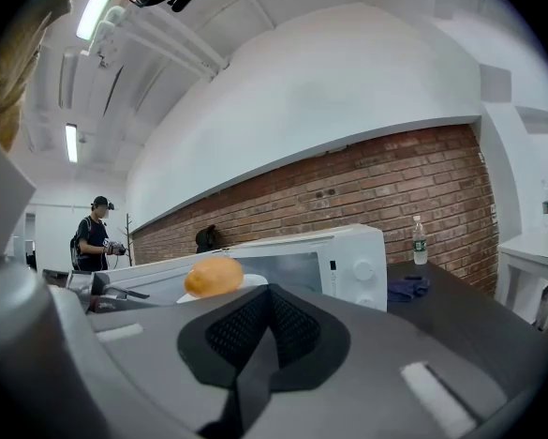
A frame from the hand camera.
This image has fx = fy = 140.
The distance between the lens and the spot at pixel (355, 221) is 699 millimeters.
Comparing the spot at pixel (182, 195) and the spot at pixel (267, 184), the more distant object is the spot at pixel (182, 195).
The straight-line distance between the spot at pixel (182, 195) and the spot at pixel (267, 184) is 893 millimeters.
